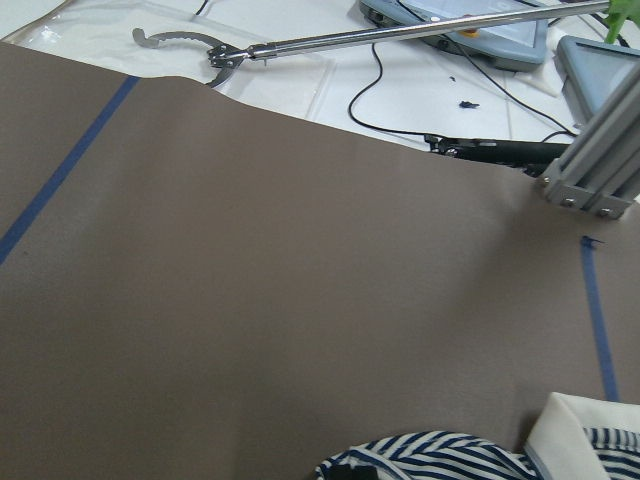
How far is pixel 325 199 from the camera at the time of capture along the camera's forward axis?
35.8 centimetres

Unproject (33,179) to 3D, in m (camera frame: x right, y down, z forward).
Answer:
(-0.200, -0.044, 0.322)

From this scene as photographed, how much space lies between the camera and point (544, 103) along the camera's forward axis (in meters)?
0.69

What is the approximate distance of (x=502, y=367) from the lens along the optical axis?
30.0cm

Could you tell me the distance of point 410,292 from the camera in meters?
0.32

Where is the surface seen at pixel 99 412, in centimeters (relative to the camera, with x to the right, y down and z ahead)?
(-11.5, 8.9, 24.2)

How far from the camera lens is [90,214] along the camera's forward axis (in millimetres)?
313

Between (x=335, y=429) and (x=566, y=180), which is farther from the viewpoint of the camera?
(x=566, y=180)

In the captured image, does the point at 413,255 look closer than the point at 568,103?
Yes

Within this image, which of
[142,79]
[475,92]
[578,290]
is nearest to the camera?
[578,290]

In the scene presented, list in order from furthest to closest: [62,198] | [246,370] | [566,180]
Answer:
[566,180]
[62,198]
[246,370]

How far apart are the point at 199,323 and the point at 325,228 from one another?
0.11 meters

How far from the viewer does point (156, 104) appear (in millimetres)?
388

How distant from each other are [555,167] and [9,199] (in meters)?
0.41

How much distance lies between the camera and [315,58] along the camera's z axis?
65.1cm

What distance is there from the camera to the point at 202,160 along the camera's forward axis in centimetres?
36.0

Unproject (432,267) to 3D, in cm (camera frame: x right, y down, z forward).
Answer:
(8.1, 1.8, 33.7)

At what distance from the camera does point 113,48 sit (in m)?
0.58

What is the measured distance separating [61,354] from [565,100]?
2.412 feet

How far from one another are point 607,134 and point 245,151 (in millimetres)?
271

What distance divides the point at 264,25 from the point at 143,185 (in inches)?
17.13

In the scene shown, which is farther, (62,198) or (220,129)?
(220,129)

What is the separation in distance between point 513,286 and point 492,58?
1.658 ft
